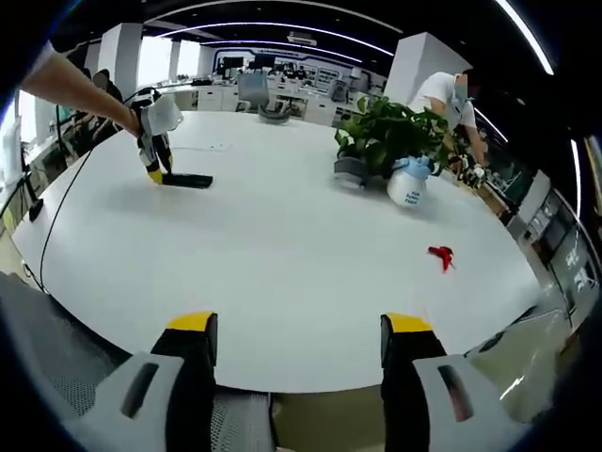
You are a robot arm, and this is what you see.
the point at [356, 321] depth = 25.2 centimeters.
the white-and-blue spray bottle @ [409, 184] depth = 46.2 centimeters.
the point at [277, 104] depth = 218.0 centimeters.
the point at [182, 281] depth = 24.0 centimeters.
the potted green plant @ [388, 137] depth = 45.1 centimeters.
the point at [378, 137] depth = 49.3 centimeters.
